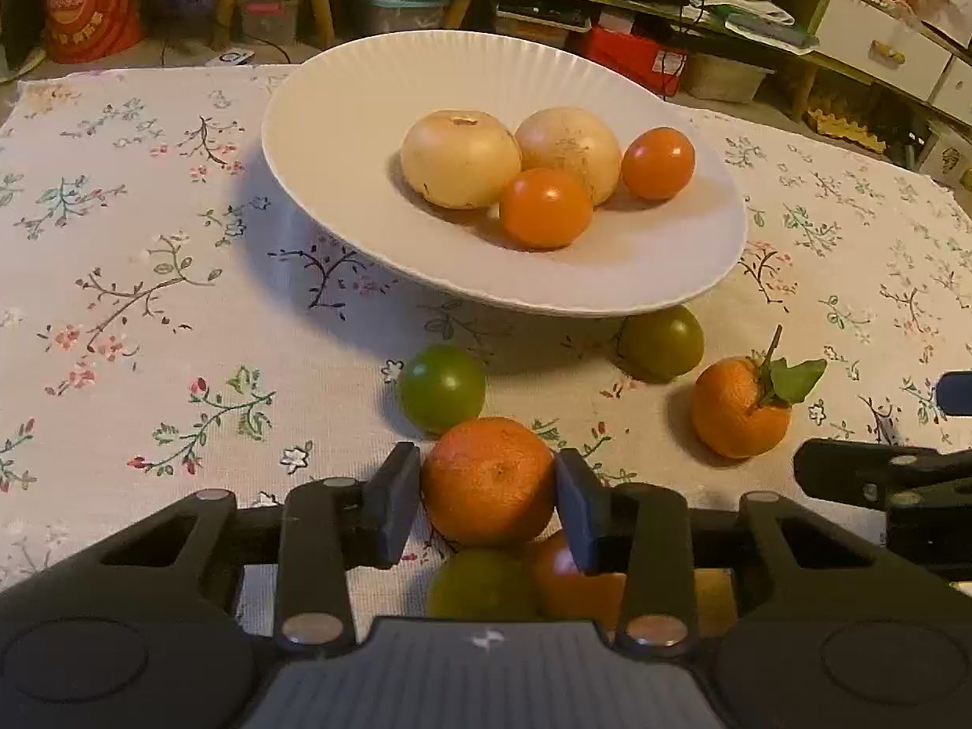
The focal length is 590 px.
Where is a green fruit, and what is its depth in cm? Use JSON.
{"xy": [441, 387], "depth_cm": 17.5}
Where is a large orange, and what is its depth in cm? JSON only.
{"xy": [487, 479], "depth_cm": 13.8}
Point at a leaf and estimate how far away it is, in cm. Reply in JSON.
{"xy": [798, 382], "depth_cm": 18.4}
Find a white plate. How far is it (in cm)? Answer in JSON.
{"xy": [362, 101], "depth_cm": 25.8}
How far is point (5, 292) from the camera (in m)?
0.178
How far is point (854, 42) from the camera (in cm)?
101.9
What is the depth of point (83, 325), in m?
0.179
